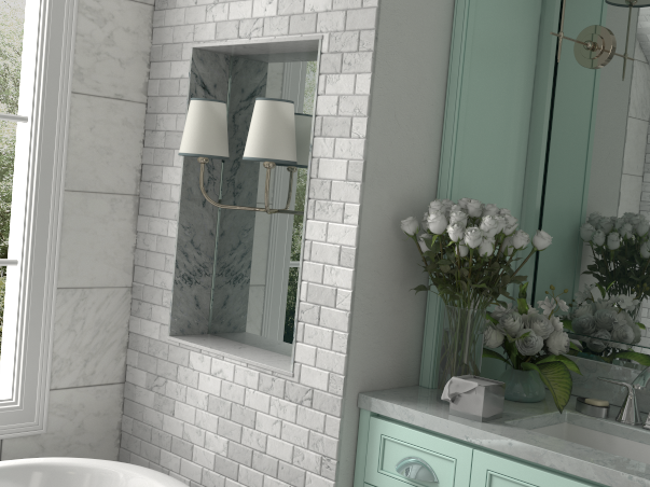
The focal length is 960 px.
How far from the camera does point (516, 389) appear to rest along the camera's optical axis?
3.08 m

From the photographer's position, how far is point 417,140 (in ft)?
10.1

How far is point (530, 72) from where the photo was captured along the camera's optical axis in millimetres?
3388

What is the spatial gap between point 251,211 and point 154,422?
0.90m

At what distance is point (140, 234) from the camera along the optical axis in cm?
379

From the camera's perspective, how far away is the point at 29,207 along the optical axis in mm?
3478

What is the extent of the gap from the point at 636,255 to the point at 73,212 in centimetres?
203

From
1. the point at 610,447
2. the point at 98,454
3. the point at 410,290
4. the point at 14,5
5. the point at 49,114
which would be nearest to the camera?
the point at 610,447

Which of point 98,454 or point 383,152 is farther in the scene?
point 98,454

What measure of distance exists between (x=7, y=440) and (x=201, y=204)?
3.66 feet

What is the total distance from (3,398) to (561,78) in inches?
91.1

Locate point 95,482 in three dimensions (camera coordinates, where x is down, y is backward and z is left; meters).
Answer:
(0.81, -3.28, 0.78)

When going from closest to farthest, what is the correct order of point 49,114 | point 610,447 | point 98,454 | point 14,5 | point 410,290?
point 610,447, point 410,290, point 49,114, point 98,454, point 14,5

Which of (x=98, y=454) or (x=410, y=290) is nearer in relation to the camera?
(x=410, y=290)

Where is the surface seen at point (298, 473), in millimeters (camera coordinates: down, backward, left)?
(746, -3104, 87)

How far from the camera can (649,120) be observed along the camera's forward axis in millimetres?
3099

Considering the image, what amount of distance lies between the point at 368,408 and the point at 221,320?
0.92 m

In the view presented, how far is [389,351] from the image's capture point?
3102mm

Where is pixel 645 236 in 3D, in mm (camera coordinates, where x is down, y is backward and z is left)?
(-23, -3103, -1048)

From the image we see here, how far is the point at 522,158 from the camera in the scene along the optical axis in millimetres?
3404

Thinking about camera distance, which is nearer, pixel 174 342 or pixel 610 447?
pixel 610 447

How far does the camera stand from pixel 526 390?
3074mm

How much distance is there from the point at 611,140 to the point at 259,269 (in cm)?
134
